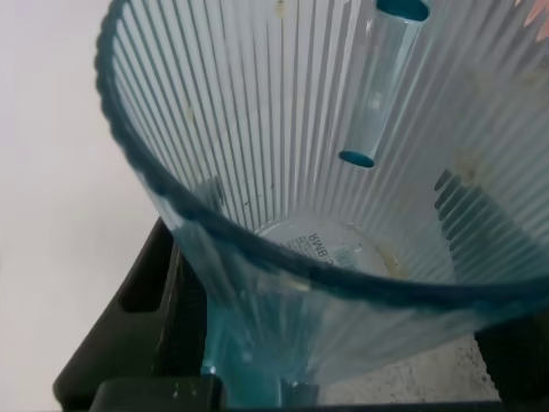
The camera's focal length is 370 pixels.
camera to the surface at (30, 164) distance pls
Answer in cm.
I'd say 32.3 cm.

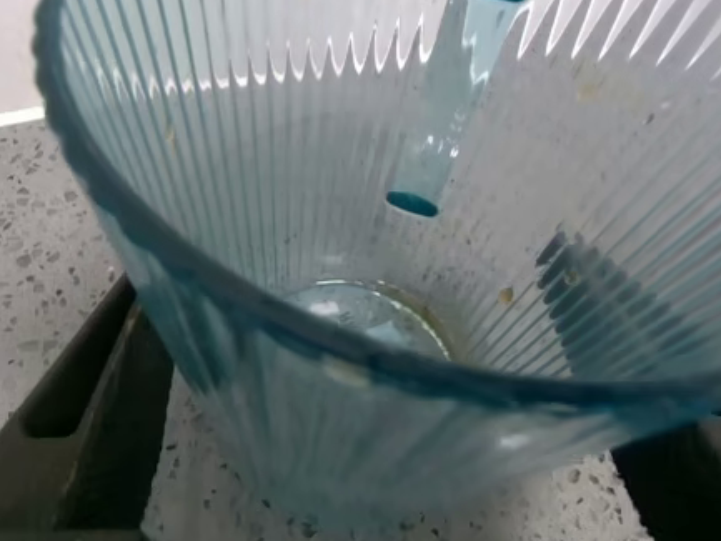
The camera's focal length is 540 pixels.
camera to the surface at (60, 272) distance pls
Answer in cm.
I'd say 15.1 cm.

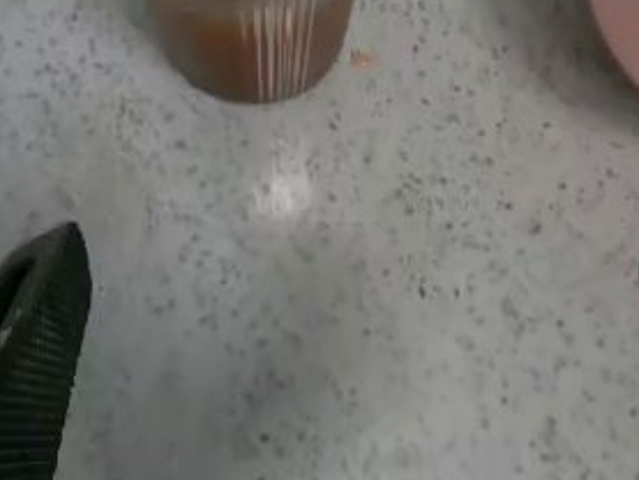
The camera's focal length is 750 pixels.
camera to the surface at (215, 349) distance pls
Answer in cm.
I'd say 25.4 cm.

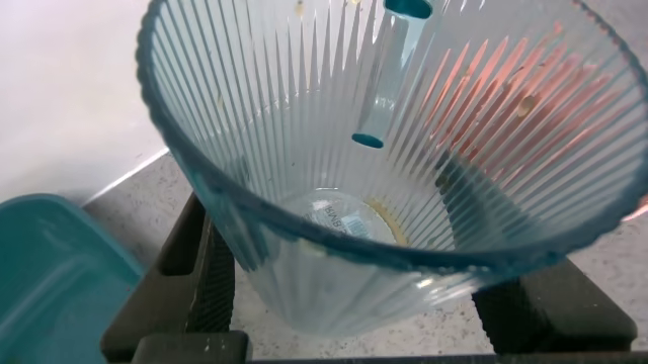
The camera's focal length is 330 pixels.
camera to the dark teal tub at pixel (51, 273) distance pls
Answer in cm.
I'd say 30.7 cm.

